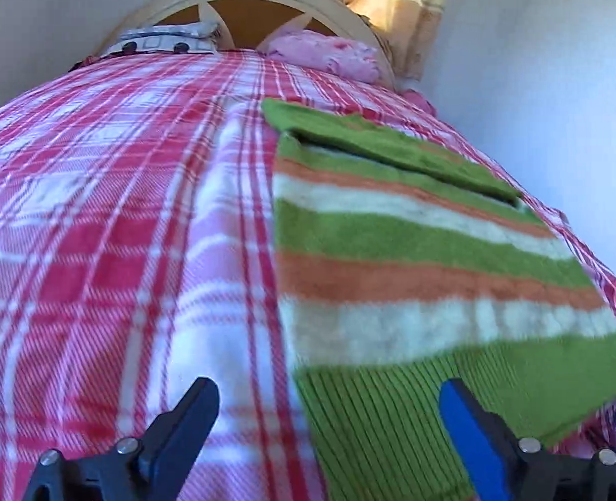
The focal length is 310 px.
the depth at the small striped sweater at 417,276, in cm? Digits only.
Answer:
20.0
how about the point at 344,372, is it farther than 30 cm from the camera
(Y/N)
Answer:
N
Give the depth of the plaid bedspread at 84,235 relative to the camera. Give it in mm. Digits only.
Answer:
167
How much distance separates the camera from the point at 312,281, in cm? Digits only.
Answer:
17.3
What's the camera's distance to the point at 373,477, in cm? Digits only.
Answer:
10.3
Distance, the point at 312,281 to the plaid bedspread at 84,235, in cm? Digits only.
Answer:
15.4
